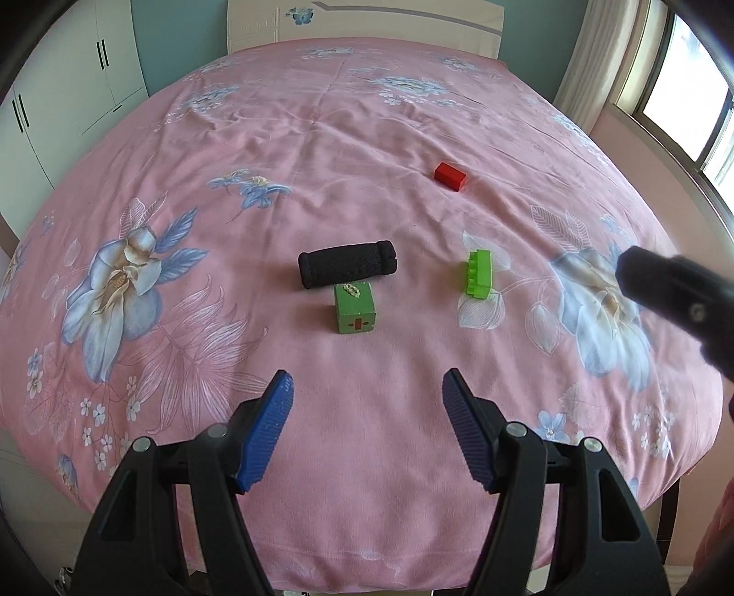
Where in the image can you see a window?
(688, 105)

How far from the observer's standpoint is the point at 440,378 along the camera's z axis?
214 mm

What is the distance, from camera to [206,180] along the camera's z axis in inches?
12.91

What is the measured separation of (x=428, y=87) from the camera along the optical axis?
1.992 feet

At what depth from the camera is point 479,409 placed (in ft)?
0.298

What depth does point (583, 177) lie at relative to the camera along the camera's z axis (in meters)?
0.433

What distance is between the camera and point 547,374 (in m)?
0.214

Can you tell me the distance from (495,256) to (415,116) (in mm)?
368

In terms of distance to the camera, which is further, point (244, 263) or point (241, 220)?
point (241, 220)

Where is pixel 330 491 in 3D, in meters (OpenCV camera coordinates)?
(-0.028, 0.131, 0.165)

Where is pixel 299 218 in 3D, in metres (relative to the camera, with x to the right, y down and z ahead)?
(-0.078, -0.095, 0.295)

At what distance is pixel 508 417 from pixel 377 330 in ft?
0.439

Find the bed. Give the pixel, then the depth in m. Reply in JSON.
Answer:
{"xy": [367, 114], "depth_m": 0.454}

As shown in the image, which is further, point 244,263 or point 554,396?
point 244,263

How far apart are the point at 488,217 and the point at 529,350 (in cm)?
18.2

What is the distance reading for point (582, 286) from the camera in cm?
27.5

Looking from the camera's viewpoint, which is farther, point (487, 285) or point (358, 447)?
point (487, 285)

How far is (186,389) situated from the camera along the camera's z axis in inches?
7.38

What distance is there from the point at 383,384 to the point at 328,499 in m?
0.099
